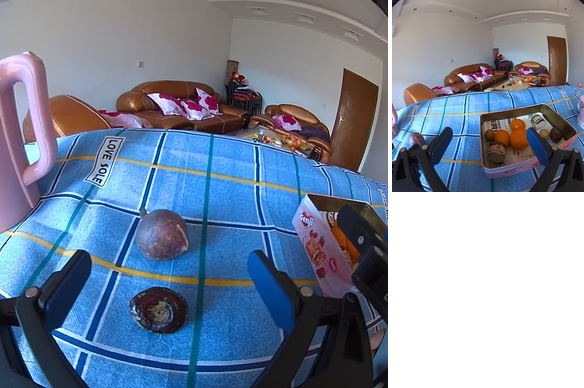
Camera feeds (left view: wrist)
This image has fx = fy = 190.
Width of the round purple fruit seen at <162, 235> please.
The round purple fruit seen at <162, 235>: about 4.6 cm.
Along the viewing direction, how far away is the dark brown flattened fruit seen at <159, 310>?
It's about 11.5 cm away.
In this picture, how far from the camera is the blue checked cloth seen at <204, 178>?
The camera is 26.1 cm from the blue checked cloth seen at <204, 178>.
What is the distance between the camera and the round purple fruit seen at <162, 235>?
Estimated at 15.1 cm.
